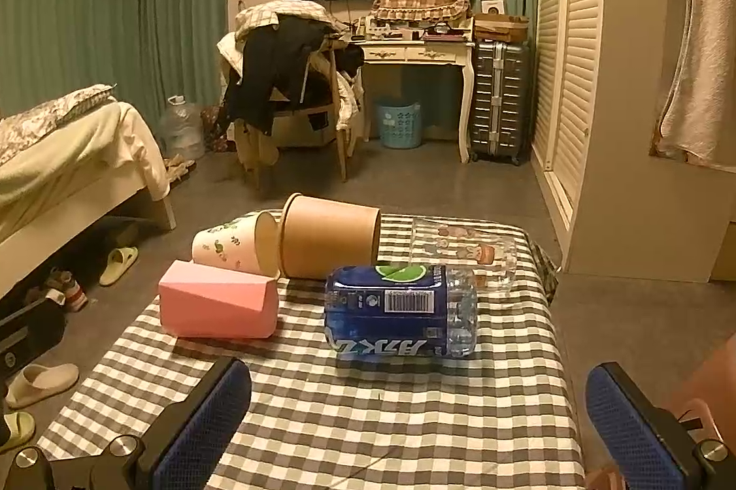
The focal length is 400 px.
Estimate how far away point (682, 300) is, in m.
1.187
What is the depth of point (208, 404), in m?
0.079
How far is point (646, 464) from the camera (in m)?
0.070
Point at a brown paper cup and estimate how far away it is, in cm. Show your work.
Position in the image: (323, 235)
Edge pixels: (280, 233), (377, 243)
Apparent span = √((377 − 280)² + (243 − 233)²) = 98 px
True span ≈ 9.2 cm
Depth = focal length × true span / apparent span = 400 × 9.2 / 98 = 37.6 cm
